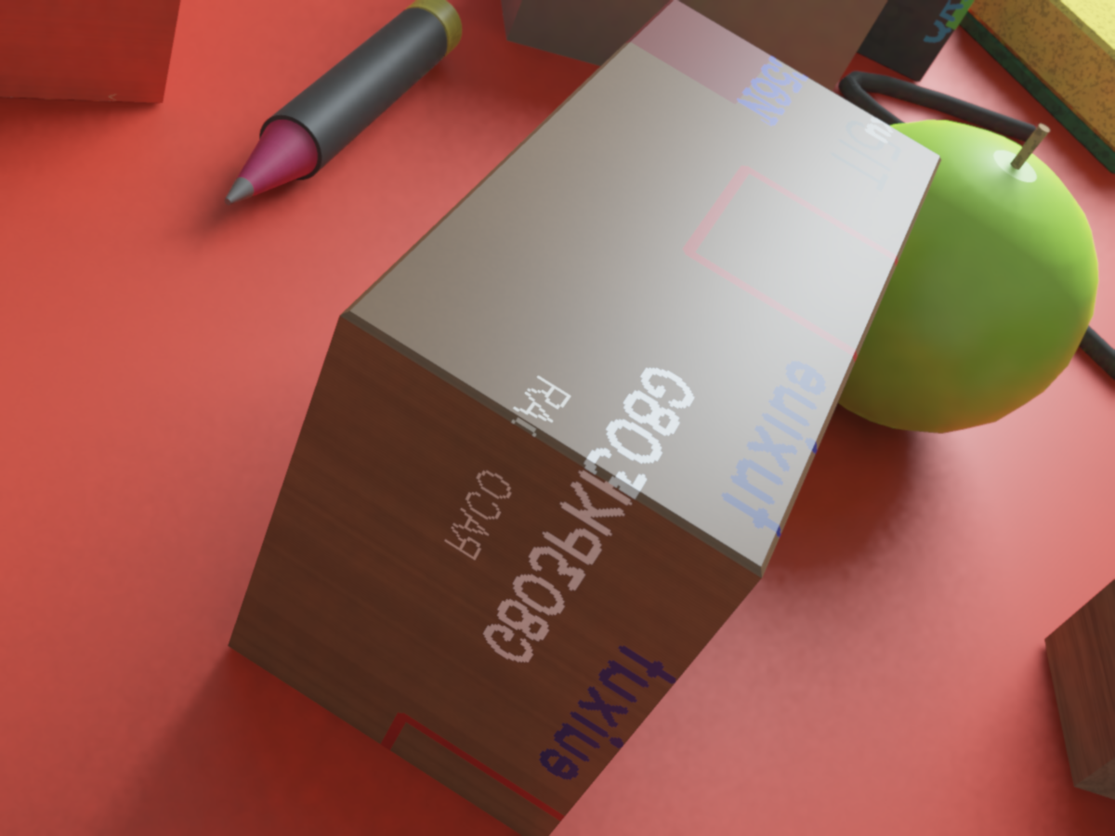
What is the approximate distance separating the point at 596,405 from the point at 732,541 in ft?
0.078

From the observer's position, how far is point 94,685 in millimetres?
194

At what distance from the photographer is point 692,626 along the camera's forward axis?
15.9 cm

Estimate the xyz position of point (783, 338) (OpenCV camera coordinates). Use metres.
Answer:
(0.032, -0.011, 0.182)

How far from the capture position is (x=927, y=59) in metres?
0.438

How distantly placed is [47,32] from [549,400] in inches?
6.66

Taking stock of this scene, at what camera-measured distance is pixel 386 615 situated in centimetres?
18.3

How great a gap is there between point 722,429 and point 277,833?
0.090 meters

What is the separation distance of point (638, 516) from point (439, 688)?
0.174 ft

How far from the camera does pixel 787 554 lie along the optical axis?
0.267m

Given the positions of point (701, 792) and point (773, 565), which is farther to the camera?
point (773, 565)

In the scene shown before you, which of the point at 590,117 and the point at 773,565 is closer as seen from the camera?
the point at 590,117

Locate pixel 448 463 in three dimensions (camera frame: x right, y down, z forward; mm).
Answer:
(-14, 6, 160)

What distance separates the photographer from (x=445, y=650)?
182 millimetres

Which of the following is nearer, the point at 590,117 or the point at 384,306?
the point at 384,306

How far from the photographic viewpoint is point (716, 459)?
0.523ft

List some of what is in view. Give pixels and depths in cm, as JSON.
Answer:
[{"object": "marker", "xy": [347, 97], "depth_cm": 29.1}]

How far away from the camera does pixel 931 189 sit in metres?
0.264
